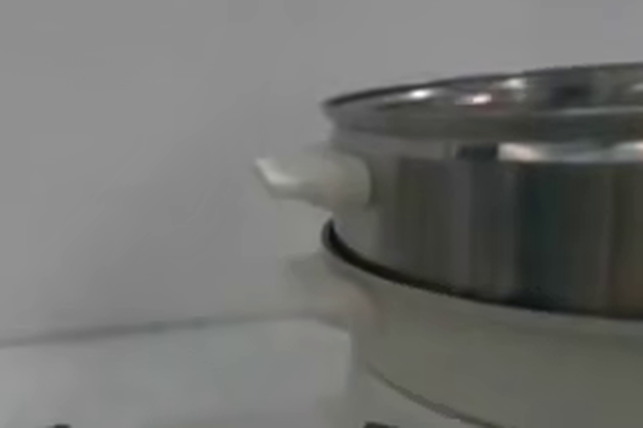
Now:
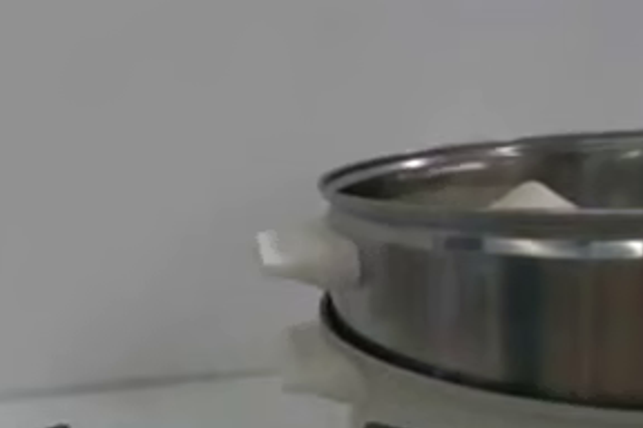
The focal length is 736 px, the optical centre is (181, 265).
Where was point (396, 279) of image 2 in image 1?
[407, 195]
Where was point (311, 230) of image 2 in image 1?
[315, 152]
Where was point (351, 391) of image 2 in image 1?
[359, 316]
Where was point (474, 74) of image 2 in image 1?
[471, 12]
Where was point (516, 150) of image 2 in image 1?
[525, 83]
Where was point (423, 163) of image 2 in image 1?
[427, 95]
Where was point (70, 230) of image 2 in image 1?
[54, 171]
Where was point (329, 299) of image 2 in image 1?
[332, 229]
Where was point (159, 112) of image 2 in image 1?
[147, 47]
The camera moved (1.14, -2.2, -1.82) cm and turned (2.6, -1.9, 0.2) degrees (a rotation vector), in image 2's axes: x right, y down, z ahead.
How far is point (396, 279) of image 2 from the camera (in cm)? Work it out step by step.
Same point in image 1: (407, 195)
Lens distortion: small
Without the rotation = (407, 195) rotated by (-2.6, 1.9, -0.2) degrees = (433, 227)
Shift in y = 227 - 279 = -52 px
Pixels from centre = 227 - 265 = -38 px
Depth = (focal length * move down - pixels from centre * move ahead) / shift = (736 * (-2.2) - (-38) * (-1.82)) / (-52) = (-1619.2 - 69.16) / (-52) = -1688.36 / (-52) = 32.5 cm
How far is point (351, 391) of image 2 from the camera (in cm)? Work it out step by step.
Same point in image 1: (359, 316)
Lens distortion: small
Without the rotation = (359, 316) rotated by (-2.6, 1.9, -0.2) degrees = (386, 350)
Shift in y = 350 - 391 = -41 px
Pixels from centre = 350 - 265 = 85 px
Depth = (focal length * move down - pixels from centre * move ahead) / shift = (736 * (-2.2) - 85 * (-1.82)) / (-41) = (-1619.2 - (-154.7)) / (-41) = -1464.5 / (-41) = 35.7 cm
